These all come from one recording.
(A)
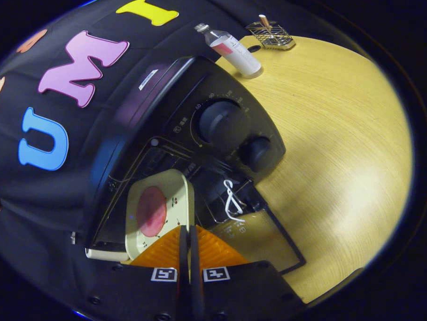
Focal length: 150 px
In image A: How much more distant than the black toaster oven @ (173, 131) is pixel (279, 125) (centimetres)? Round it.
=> roughly 15 centimetres
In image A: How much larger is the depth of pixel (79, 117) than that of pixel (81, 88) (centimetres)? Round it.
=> roughly 6 centimetres
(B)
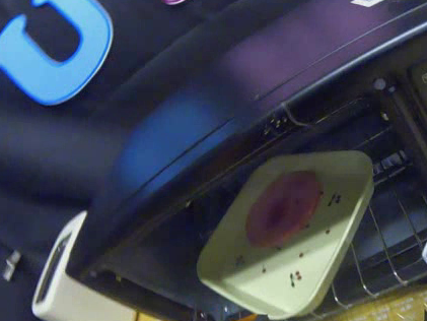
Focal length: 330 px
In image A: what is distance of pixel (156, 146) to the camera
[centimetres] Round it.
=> roughly 10 centimetres
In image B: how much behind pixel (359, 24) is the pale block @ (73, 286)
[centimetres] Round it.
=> roughly 31 centimetres
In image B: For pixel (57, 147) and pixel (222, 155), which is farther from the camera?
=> pixel (57, 147)
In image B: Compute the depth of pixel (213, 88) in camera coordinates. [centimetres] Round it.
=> roughly 24 centimetres
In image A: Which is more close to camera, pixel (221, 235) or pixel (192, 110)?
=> pixel (192, 110)
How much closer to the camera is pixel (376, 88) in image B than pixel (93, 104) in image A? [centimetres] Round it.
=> 32 centimetres
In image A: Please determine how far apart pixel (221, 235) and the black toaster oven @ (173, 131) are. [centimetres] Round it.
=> roughly 23 centimetres
